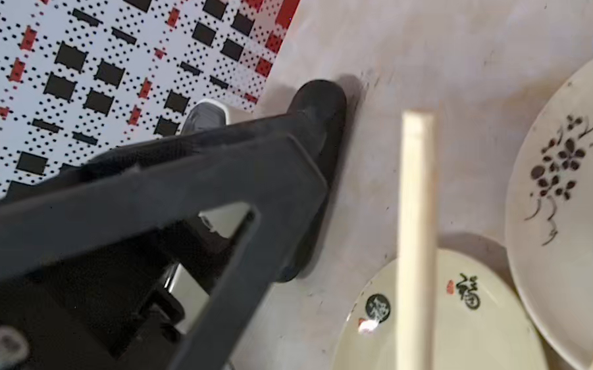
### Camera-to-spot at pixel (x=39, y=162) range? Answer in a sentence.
The depth of the spot at pixel (x=39, y=162) is 54.2 centimeters.

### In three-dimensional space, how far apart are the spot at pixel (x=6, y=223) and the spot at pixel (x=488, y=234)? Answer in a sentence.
The Euclidean distance from the spot at pixel (x=6, y=223) to the spot at pixel (x=488, y=234) measures 21.3 centimeters.

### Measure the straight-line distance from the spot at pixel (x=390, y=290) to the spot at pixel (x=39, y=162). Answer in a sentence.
Going straight from the spot at pixel (x=390, y=290) to the spot at pixel (x=39, y=162) covers 42.4 centimeters.

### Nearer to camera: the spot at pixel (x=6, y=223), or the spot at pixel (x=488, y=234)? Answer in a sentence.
In the depth comparison of the spot at pixel (x=6, y=223) and the spot at pixel (x=488, y=234), the closer one is the spot at pixel (x=6, y=223).

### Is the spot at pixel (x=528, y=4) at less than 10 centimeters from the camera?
No.

